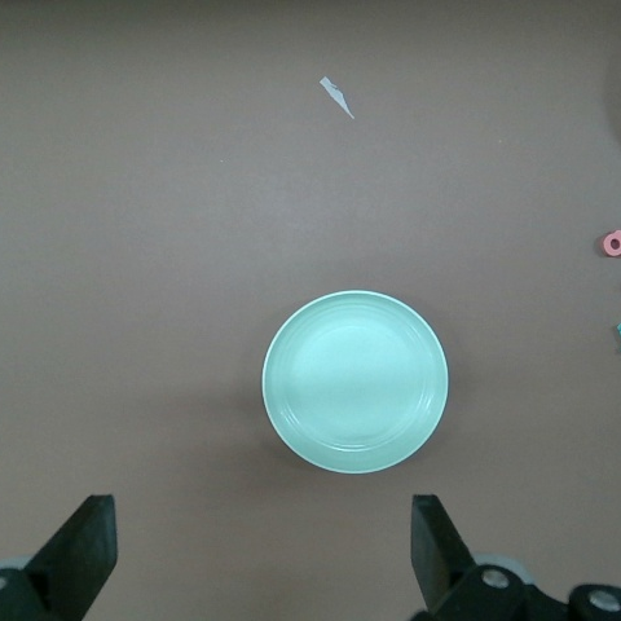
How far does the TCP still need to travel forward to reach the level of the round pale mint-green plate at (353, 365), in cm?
38.8
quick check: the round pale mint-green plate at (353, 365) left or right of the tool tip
right
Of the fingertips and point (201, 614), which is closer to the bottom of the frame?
point (201, 614)
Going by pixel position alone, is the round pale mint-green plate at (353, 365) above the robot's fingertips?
yes
